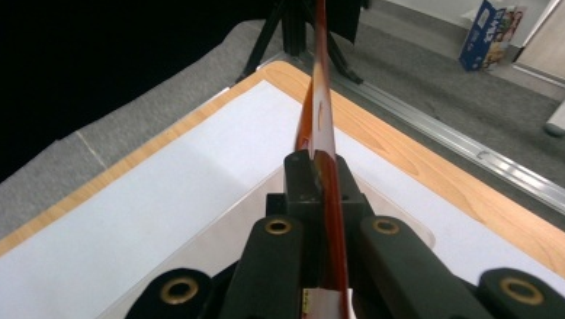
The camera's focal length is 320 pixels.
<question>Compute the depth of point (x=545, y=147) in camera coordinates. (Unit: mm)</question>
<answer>1125 mm</answer>
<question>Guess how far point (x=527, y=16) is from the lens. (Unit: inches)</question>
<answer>48 in</answer>
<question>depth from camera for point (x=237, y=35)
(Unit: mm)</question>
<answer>1561 mm</answer>
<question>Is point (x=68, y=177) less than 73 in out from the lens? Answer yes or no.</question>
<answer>Yes</answer>
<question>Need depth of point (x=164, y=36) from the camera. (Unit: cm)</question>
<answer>113 cm</answer>
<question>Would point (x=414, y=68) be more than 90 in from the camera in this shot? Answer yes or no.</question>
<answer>No</answer>
